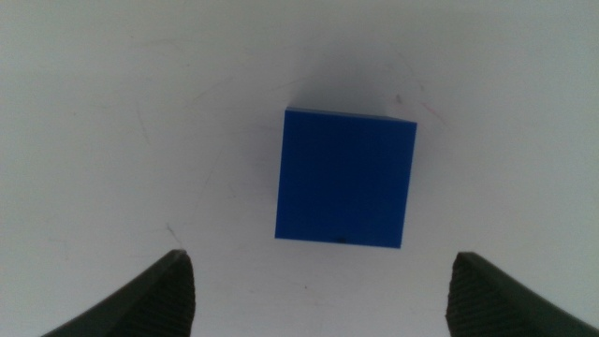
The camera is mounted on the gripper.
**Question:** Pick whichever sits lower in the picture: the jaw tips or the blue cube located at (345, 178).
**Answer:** the jaw tips

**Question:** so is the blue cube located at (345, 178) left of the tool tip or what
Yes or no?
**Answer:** no

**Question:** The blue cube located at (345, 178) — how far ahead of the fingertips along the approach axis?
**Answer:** ~2.1 in

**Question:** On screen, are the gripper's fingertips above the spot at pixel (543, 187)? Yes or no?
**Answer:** no

